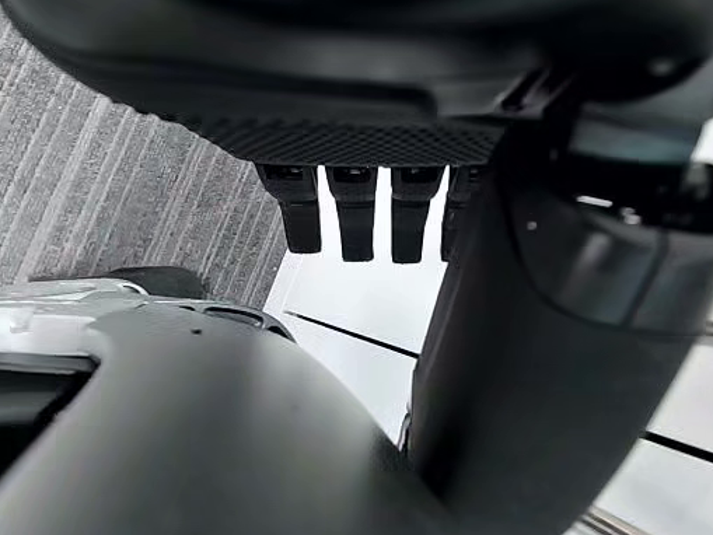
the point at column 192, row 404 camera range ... 67 millimetres.
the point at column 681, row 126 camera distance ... 43 millimetres.
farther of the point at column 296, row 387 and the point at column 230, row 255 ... The point at column 230, row 255.
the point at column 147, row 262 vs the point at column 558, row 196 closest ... The point at column 558, row 196.
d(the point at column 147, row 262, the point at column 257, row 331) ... 546 millimetres.
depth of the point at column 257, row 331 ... 114 millimetres.
